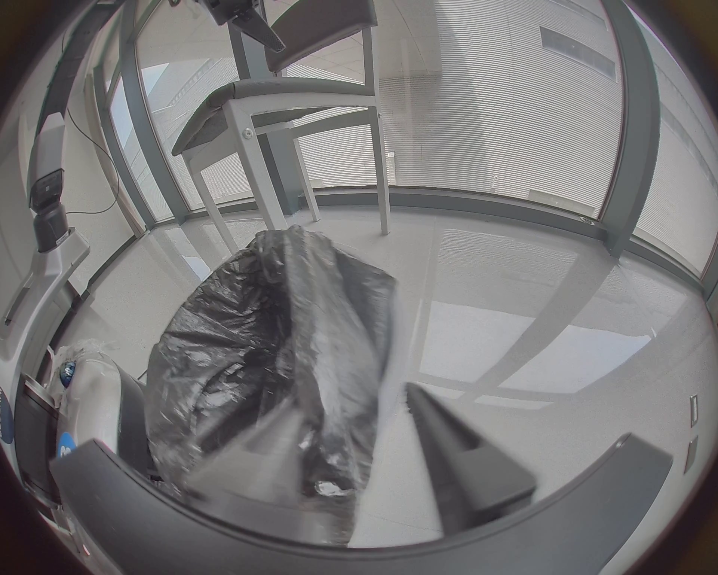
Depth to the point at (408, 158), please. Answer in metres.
~0.694 meters.
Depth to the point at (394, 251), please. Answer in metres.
~0.569 meters.
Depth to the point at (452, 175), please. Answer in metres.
~0.671 meters.
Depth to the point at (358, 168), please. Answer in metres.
~0.777 meters.
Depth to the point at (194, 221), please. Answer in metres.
~1.284 meters.
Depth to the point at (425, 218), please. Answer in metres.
~0.680 meters.
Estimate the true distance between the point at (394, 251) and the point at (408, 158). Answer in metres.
~0.448 meters.
